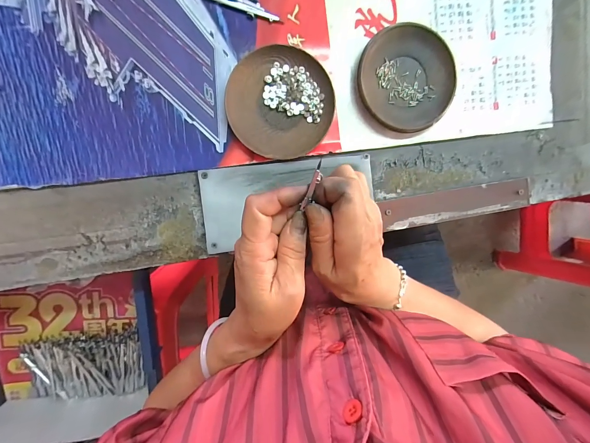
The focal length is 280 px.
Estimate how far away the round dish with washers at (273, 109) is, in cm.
30.8
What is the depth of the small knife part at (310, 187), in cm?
19.9
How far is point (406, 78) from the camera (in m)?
0.312
